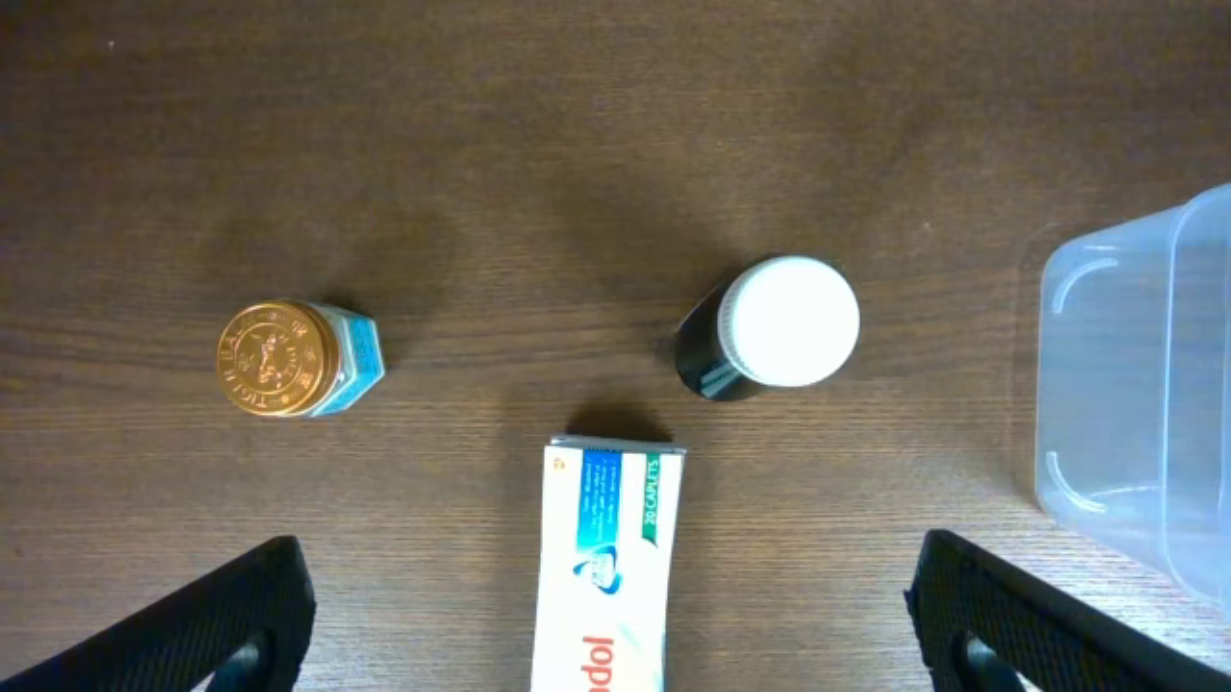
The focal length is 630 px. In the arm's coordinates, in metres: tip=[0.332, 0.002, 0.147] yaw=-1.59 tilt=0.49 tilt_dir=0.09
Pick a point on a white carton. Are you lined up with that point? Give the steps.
White carton: pixel (608, 477)
Going straight down, the gripper lands at: (634, 453)
Offset right in the image ≈ -0.009 m
Offset up in the image ≈ -0.008 m
Image right, in the arm's axes = (cos(yaw), sin(yaw)) = (cos(-1.59), sin(-1.59)) = (-0.019, -1.000)
Image up, in the arm's axes = (-sin(yaw), cos(yaw)) = (1.000, -0.019)
Move = offset right · image right + offset up · image up = -0.009 · (-0.019, -1.000) + (-0.008) · (1.000, -0.019) = (-0.008, 0.009) m
Goal = tip + move = (0.332, 0.002) + (-0.008, 0.009) = (0.324, 0.011) m
Length of the move = √((-0.008)² + 0.009²) = 0.012 m
Lined up (within 0.02 m)? 0.012 < 0.02, so yes
